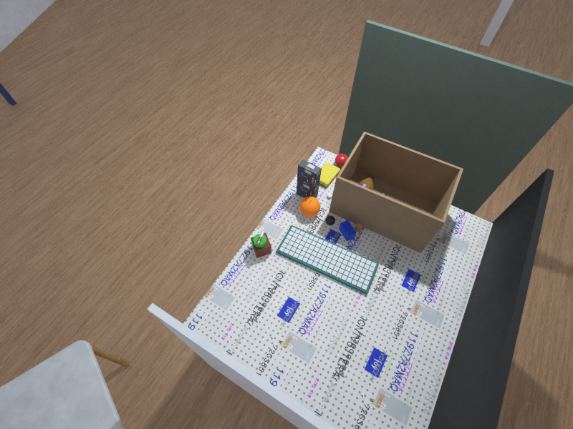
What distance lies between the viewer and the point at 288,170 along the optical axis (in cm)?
238.2

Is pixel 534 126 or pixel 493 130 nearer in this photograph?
pixel 534 126

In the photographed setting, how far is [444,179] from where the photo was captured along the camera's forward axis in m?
1.265

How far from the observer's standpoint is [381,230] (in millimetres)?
1277

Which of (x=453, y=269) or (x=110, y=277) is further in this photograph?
(x=110, y=277)

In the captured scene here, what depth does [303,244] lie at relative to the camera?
125.8 centimetres

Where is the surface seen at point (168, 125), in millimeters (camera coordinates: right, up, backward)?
(-916, 693, -2613)

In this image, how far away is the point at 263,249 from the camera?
1.202 meters

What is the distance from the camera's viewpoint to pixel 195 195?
2.255 metres

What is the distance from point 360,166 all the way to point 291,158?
1063 millimetres

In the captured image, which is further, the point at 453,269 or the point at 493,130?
the point at 493,130

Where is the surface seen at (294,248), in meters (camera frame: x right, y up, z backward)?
(0.031, -0.126, -1.247)

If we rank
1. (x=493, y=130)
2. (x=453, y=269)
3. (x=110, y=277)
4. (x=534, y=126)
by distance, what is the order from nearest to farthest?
(x=453, y=269) < (x=534, y=126) < (x=493, y=130) < (x=110, y=277)

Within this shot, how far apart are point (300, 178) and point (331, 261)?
1.112ft

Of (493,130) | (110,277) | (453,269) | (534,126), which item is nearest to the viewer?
(453,269)

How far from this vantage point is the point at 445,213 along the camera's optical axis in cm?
109.6

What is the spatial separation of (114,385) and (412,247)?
60.44 inches

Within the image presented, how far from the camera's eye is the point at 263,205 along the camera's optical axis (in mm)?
2217

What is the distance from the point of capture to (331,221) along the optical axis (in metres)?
1.293

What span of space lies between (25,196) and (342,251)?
7.199ft

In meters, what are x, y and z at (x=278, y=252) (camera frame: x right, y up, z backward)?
(-0.031, -0.142, -1.244)

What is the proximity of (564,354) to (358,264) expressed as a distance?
54.88 inches

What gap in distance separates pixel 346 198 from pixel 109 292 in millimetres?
1462
